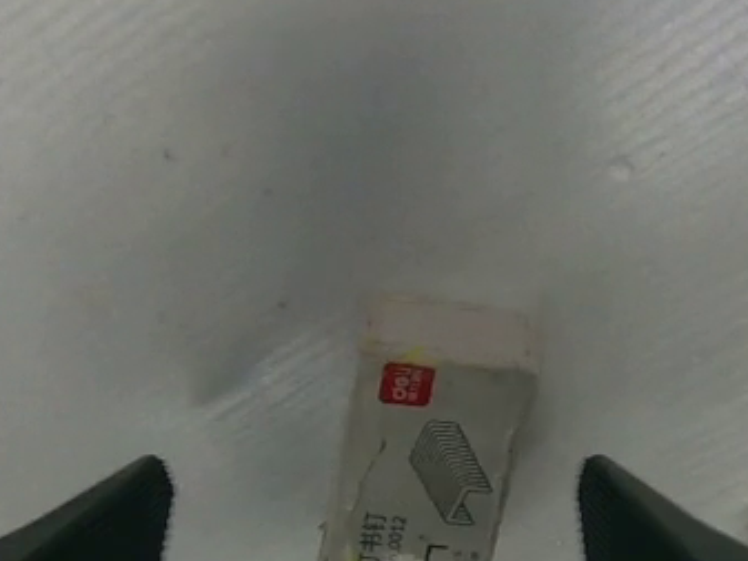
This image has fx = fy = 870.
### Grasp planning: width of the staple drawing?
10 millimetres.

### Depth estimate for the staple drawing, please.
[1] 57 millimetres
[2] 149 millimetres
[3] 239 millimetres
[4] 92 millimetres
2

